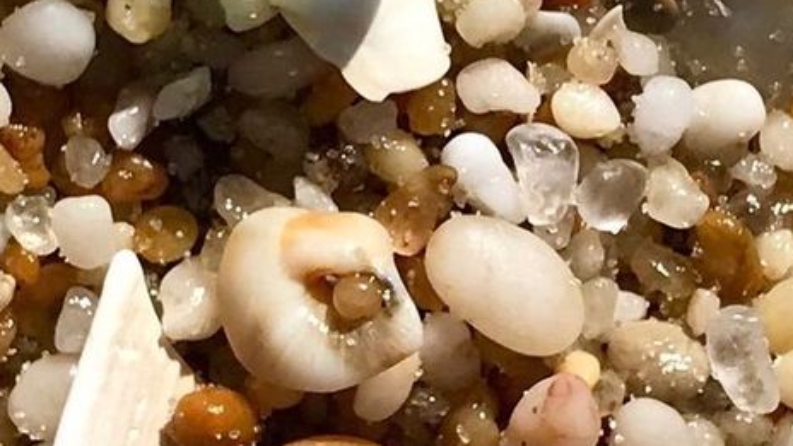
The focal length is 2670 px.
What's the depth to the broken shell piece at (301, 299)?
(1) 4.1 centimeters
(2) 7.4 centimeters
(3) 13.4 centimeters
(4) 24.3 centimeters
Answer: 3
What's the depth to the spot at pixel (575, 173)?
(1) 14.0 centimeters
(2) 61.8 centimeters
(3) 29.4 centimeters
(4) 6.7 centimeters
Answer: 1
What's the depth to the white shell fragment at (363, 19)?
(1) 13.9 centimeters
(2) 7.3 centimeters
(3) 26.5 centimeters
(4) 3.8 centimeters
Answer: 1
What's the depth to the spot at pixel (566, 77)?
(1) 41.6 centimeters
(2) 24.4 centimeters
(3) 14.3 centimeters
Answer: 3
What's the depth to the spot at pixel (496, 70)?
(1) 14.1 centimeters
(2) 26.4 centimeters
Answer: 1
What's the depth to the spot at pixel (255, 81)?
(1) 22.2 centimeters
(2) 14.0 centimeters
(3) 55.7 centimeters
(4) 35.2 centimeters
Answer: 2
